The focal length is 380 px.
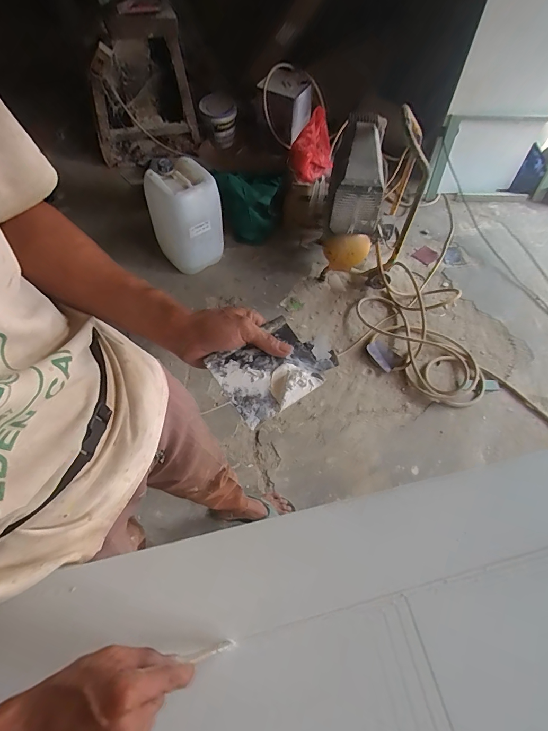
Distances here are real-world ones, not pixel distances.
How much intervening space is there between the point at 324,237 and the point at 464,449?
115.0cm

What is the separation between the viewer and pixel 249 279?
1776 mm

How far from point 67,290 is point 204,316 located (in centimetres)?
14.3

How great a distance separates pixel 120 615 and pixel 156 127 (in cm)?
229.1

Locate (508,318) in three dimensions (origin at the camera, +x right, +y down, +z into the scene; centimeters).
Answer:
(103.6, -20.7, 165.7)

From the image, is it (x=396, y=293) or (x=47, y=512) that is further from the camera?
(x=396, y=293)

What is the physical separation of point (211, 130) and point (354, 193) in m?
1.284

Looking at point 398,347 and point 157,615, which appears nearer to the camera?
point 157,615

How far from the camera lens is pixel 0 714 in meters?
0.288

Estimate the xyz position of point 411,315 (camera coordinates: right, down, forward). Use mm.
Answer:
(586, -214, 1599)

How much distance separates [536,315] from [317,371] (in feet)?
5.256

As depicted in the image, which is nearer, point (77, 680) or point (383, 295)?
point (77, 680)

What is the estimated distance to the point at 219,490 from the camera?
972 mm

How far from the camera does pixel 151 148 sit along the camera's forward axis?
2057mm

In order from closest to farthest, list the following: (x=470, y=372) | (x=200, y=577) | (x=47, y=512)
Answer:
(x=47, y=512) → (x=200, y=577) → (x=470, y=372)

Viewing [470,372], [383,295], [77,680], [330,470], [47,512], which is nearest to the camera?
[77,680]

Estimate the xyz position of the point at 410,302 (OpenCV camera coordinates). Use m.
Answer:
(0.610, -0.281, 1.676)

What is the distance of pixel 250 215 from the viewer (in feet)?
5.643

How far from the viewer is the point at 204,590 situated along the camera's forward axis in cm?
43.0

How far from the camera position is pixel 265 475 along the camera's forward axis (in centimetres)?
128.7

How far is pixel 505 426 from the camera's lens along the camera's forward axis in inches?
56.78

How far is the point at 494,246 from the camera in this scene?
5.952ft

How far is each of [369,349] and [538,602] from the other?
3.464 ft
